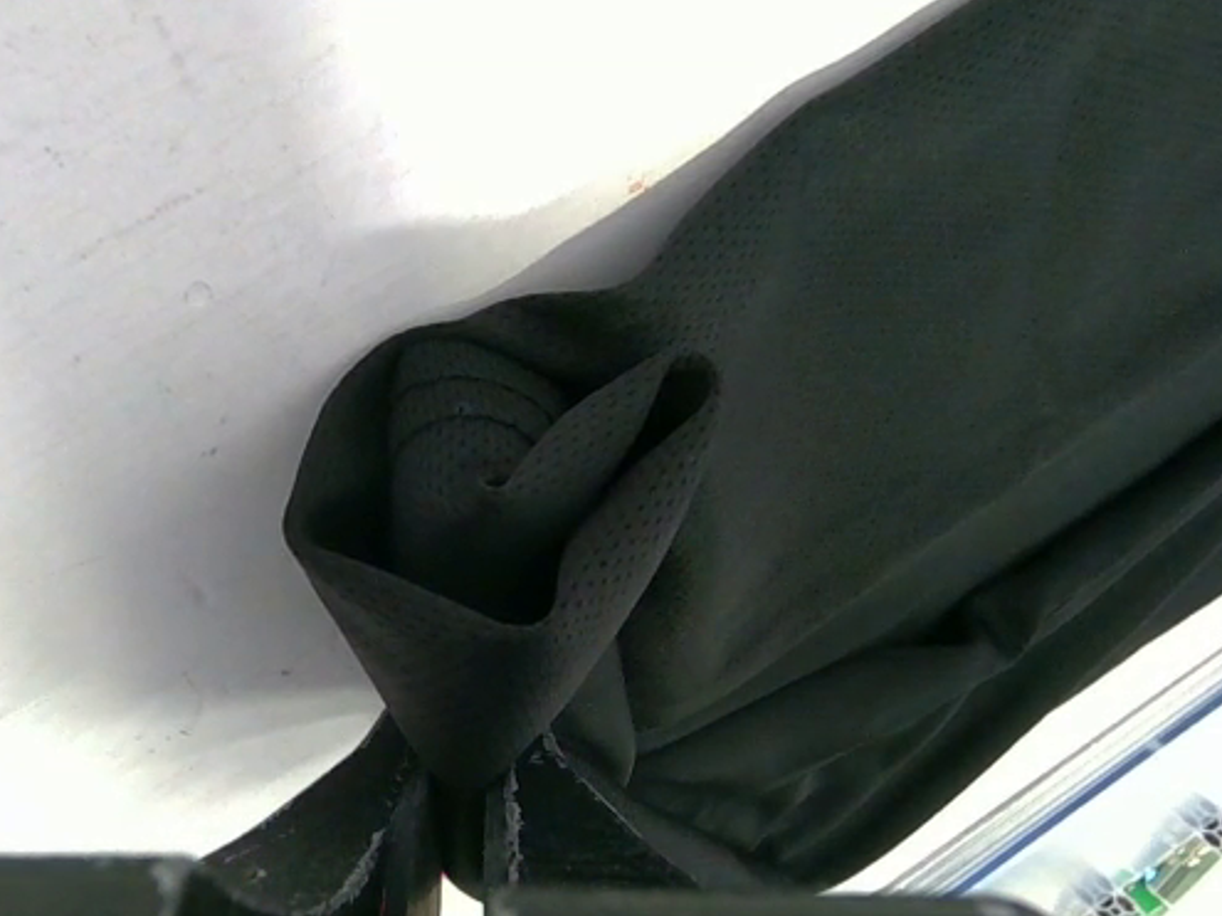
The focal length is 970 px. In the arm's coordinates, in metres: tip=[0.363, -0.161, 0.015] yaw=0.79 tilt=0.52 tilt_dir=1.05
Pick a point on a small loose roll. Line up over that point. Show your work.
Small loose roll: pixel (494, 477)
Spot straight below the gripper: (465, 679)
Error right in the picture ≈ -0.002 m
Error up in the picture ≈ 0.049 m
Picture right, in the arm's axes = (cos(yaw), sin(yaw)) = (cos(0.79), sin(0.79)) = (0.704, 0.710)
Picture up, in the arm's axes = (-sin(yaw), cos(yaw)) = (-0.710, 0.704)
Move = error right · picture right + error up · picture up = -0.002 · (0.704, 0.710) + 0.049 · (-0.710, 0.704) = (-0.036, 0.033) m
New position = tip + move = (0.363, -0.161) + (-0.036, 0.033) = (0.327, -0.128) m
Distance to move = √((-0.036)² + 0.033²) = 0.049 m
Already lined up (within 0.02 m)? 0.049 ≥ 0.02, so no
